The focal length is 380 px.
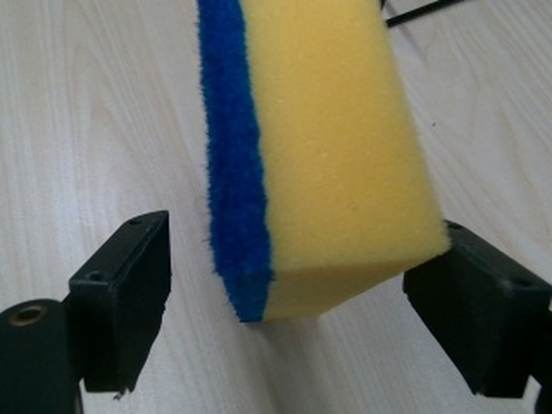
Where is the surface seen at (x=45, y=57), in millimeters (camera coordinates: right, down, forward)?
(-127, -82, 196)

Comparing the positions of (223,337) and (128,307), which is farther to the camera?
(223,337)

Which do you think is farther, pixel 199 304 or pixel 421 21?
pixel 421 21

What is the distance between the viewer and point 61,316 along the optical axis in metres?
0.063

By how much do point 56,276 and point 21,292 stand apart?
1.6 centimetres

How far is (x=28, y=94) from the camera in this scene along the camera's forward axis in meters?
0.188

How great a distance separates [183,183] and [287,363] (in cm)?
9.1

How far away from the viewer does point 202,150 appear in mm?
181

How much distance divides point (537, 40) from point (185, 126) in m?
0.193

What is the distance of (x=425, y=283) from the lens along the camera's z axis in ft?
0.308

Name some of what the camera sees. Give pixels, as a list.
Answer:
- sponge (318,147)

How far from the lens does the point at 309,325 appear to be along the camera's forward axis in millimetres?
156

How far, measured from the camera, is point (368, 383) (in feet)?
0.490

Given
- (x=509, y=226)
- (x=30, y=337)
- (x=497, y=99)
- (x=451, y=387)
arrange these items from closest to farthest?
(x=30, y=337) < (x=451, y=387) < (x=509, y=226) < (x=497, y=99)

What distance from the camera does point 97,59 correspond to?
197mm

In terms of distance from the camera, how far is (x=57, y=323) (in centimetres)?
6.1

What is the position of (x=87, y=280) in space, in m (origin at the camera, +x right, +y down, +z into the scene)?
(-0.034, 0.013, 0.066)

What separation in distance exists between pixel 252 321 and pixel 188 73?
13.1cm
